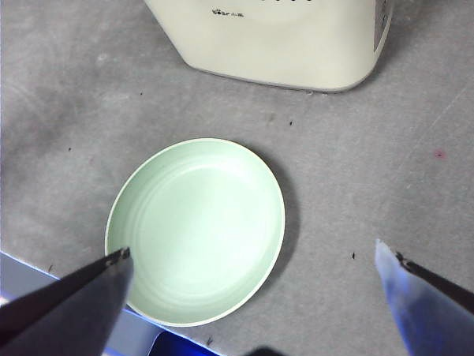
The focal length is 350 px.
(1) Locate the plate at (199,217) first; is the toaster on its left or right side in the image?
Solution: Right
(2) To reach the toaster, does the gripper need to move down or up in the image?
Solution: Up
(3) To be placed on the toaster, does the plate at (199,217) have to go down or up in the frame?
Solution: Up
